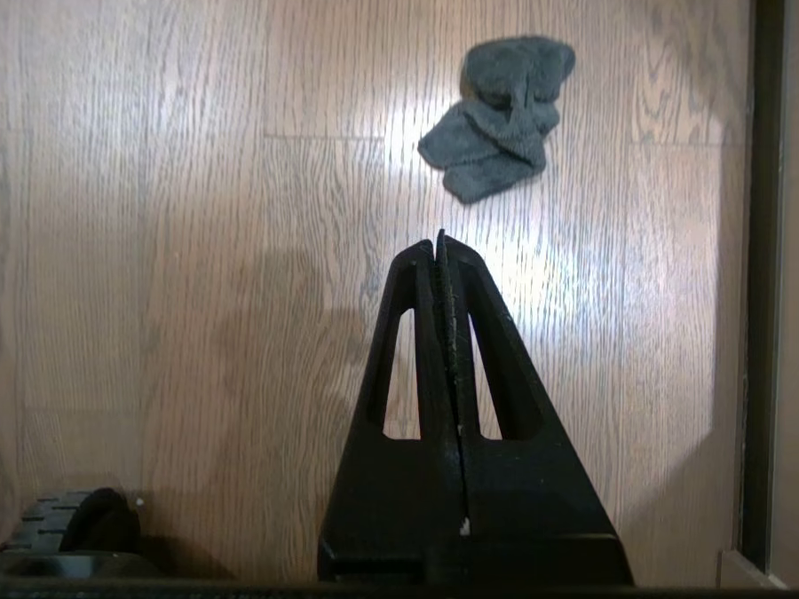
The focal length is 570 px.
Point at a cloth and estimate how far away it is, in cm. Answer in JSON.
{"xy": [499, 114], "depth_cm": 55.5}
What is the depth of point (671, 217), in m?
0.584
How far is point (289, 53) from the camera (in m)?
0.600
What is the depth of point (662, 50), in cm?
59.6
